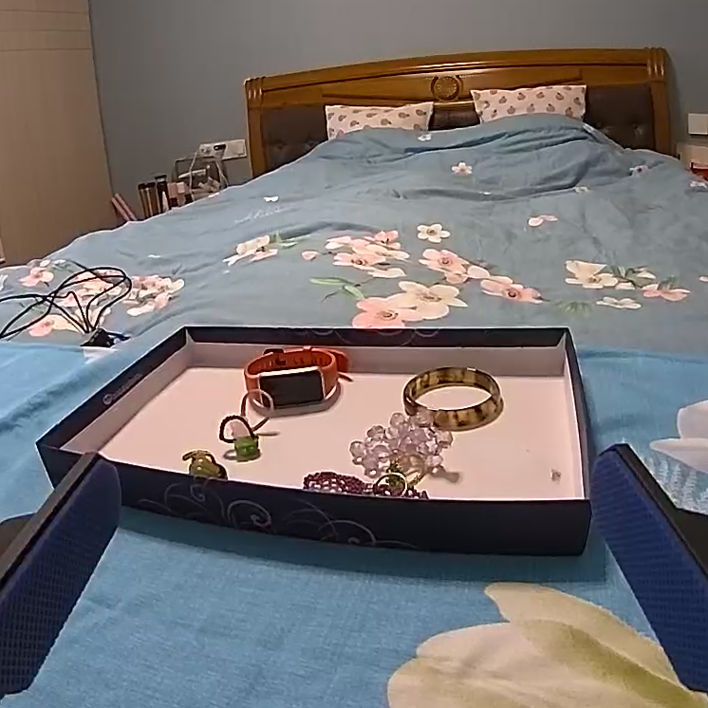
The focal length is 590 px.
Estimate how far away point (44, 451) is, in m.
0.30
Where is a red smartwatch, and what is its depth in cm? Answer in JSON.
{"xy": [293, 377], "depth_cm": 37.7}
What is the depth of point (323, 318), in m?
0.66
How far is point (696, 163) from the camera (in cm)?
206.0
